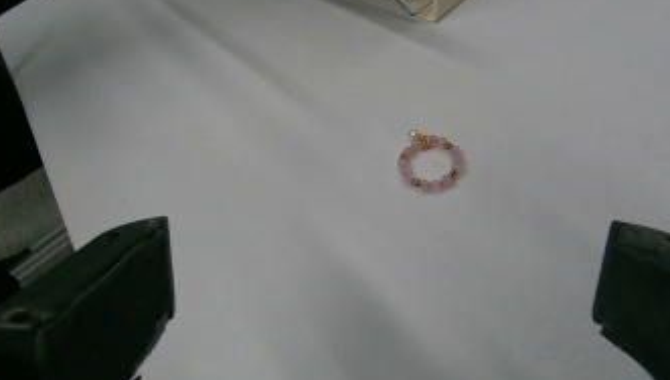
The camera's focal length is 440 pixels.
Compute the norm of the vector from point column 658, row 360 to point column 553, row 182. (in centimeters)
9.6 centimeters.
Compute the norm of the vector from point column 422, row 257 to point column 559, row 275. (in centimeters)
4.6 centimeters.
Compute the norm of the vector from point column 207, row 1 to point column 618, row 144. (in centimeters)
29.8 centimeters.
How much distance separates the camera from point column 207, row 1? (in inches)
13.3 inches.
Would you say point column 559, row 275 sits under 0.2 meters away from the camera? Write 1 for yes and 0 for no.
1
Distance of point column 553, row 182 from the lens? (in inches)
6.4 inches.
